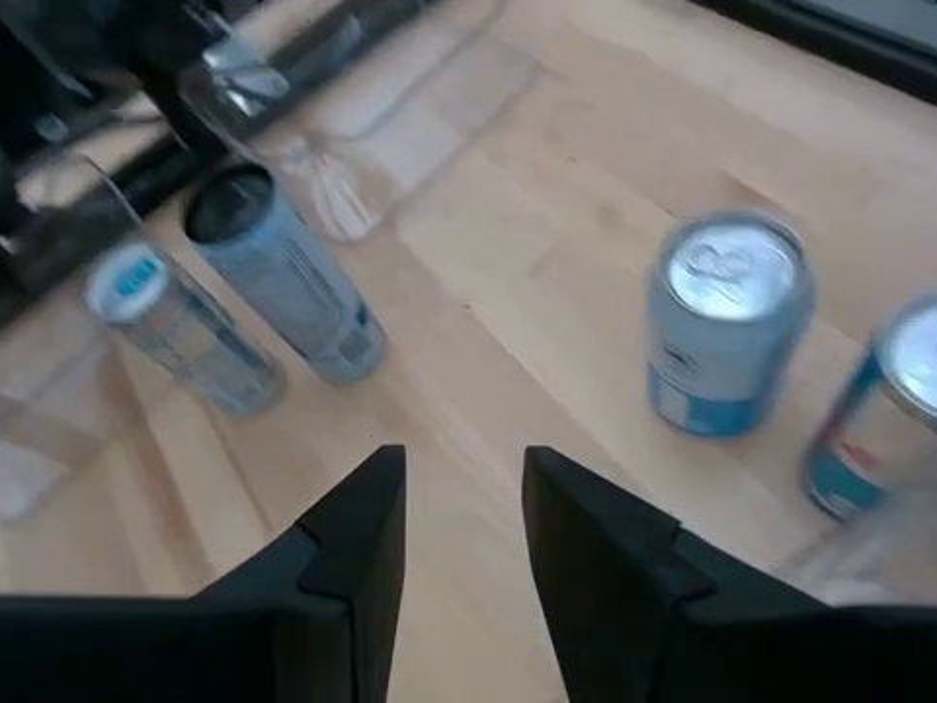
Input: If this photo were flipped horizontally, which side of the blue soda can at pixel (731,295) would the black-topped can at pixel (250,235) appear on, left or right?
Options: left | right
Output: right
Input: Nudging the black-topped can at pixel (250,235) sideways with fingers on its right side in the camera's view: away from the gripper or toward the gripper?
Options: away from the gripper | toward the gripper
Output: away from the gripper
